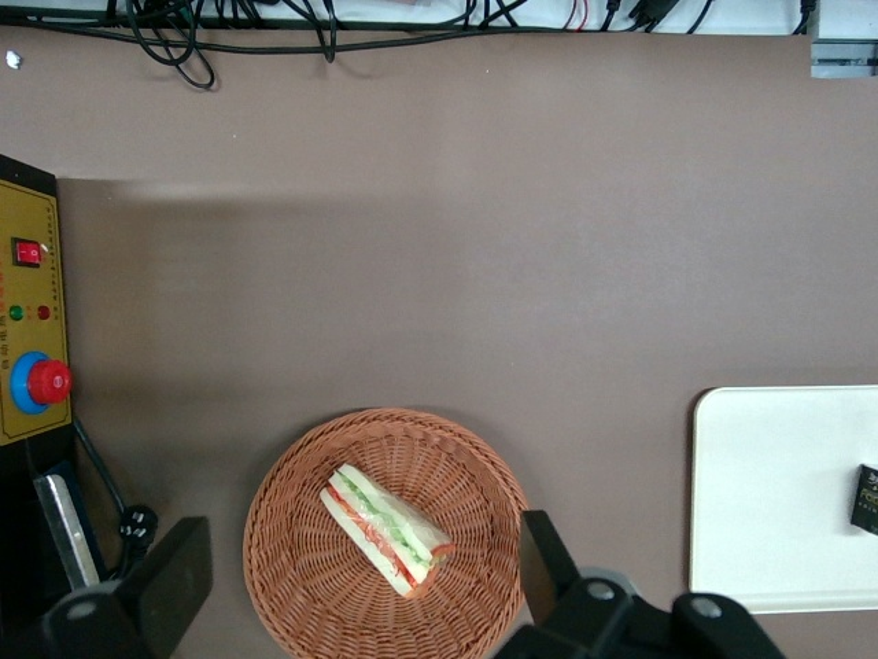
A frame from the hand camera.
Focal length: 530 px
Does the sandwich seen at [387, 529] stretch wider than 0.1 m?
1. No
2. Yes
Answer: 1
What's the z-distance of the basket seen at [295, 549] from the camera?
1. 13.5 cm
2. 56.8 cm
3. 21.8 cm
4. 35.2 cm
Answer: 2
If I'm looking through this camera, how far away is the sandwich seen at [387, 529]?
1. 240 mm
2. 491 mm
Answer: 2
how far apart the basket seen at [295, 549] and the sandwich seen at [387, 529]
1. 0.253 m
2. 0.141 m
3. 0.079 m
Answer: 2
